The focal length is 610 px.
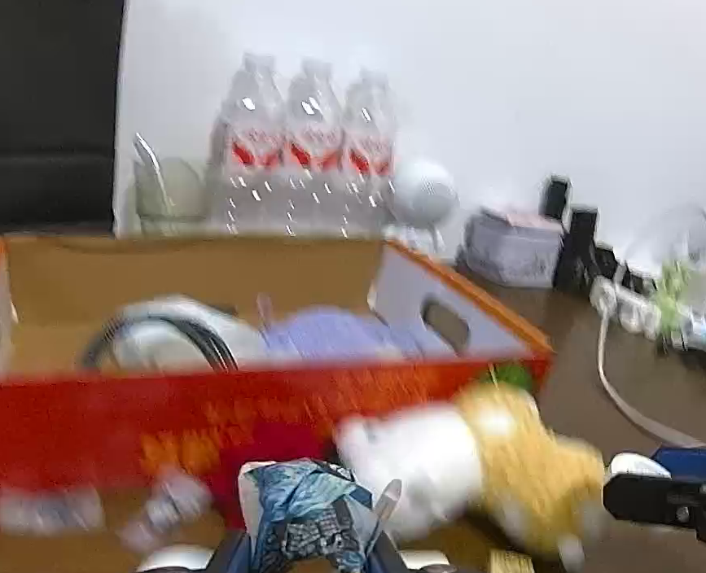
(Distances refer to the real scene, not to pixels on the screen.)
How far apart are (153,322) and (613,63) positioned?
0.758 metres

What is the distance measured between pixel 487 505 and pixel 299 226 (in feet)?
1.416

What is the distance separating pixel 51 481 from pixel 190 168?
1.415ft

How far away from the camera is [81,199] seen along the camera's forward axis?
486mm

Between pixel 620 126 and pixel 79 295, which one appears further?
pixel 620 126

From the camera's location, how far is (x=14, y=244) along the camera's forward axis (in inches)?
15.99

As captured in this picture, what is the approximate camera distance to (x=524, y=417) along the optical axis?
0.969 ft

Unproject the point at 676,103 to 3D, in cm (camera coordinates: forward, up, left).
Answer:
(85.7, 31.4, -51.8)

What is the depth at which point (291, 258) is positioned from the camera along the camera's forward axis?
1.665 ft

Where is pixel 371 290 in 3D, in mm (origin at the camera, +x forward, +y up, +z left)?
(551, -4, -17)

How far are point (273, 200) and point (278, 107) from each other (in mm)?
98

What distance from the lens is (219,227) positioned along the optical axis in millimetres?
623

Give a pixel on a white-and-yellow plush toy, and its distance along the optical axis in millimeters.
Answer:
(482, 477), 278 millimeters

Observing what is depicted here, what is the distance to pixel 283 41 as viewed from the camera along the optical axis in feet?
2.037

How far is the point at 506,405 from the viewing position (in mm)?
301

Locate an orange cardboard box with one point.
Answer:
(164,412)

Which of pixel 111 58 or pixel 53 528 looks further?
pixel 111 58

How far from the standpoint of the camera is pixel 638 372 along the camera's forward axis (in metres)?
0.545

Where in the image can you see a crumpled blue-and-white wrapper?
[303, 518]

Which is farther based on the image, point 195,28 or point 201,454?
point 195,28
